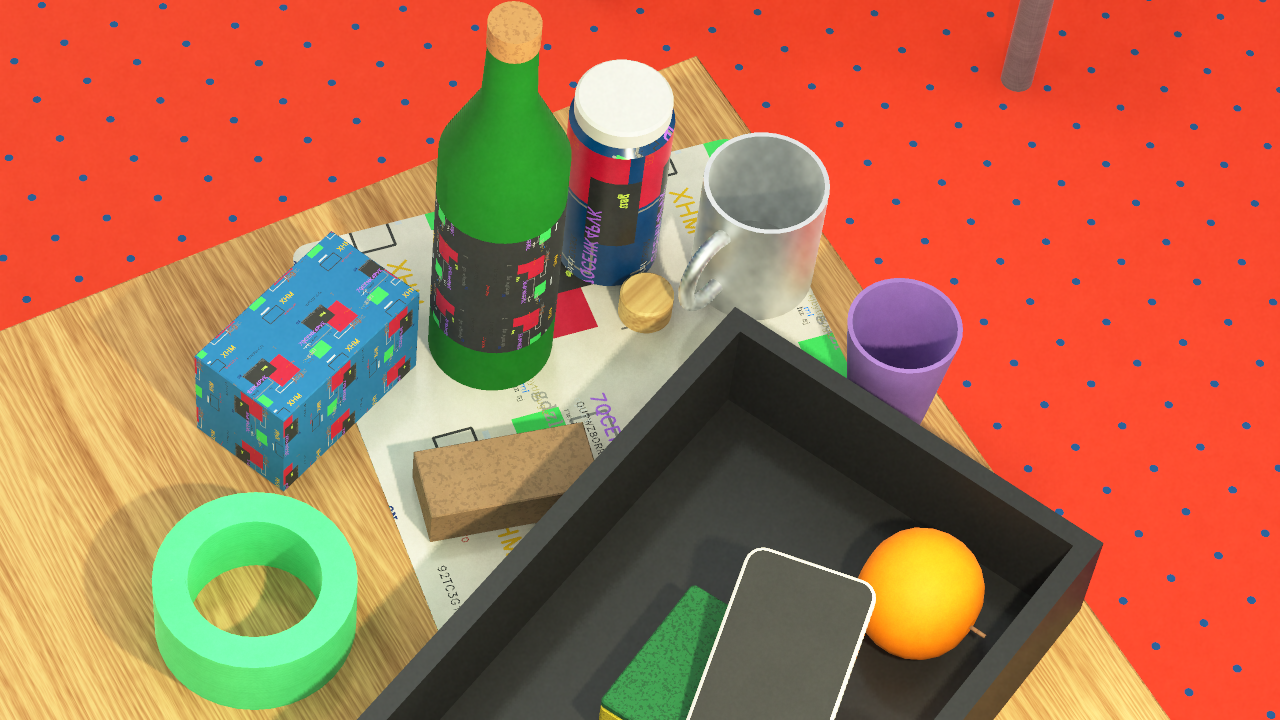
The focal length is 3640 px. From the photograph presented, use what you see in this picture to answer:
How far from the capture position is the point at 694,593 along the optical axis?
6.818 ft

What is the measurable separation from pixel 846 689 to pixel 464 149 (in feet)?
1.250

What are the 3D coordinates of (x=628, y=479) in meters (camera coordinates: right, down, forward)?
(-0.007, 0.070, 2.117)

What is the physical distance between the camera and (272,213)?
3026 millimetres

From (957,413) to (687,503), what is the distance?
84.1cm

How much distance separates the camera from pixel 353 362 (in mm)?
2117

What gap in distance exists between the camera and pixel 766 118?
3124 mm

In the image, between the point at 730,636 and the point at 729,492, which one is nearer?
the point at 730,636

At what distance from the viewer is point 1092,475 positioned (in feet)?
9.652

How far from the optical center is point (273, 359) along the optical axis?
2.104 metres

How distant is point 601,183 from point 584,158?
0.065ft

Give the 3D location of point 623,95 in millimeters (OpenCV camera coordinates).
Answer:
(-10, -155, 2136)

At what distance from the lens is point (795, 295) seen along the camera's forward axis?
2.236 meters

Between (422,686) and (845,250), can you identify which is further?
(845,250)

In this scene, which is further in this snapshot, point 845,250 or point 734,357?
point 845,250

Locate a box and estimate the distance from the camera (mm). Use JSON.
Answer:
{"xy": [306, 360], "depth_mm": 2105}

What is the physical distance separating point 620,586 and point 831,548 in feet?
0.423

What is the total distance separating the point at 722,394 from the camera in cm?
218.6
